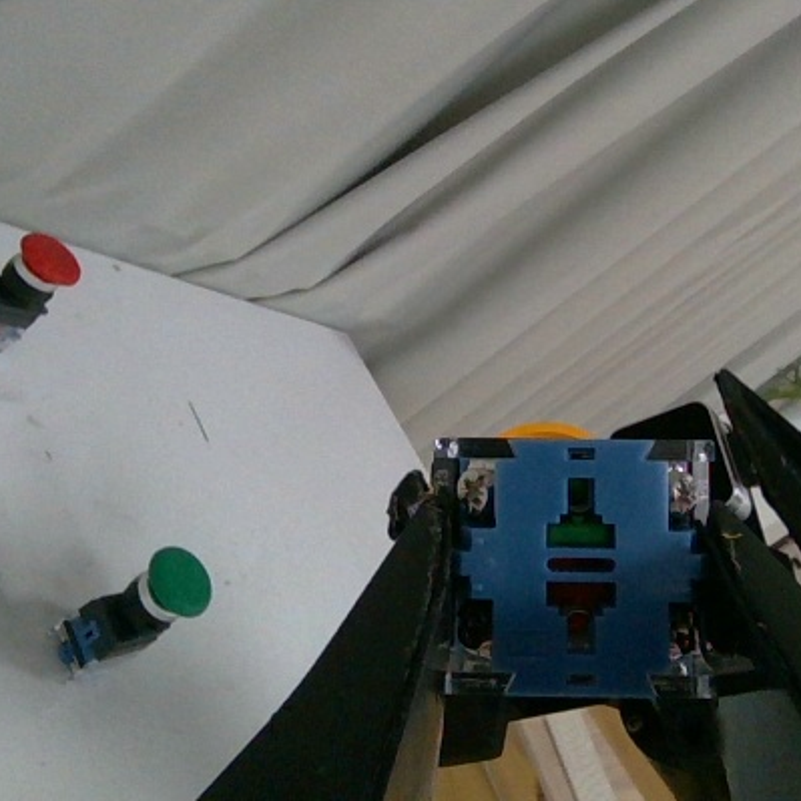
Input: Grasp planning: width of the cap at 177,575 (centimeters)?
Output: 3.3 cm
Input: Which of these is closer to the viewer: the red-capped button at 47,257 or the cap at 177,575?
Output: the cap
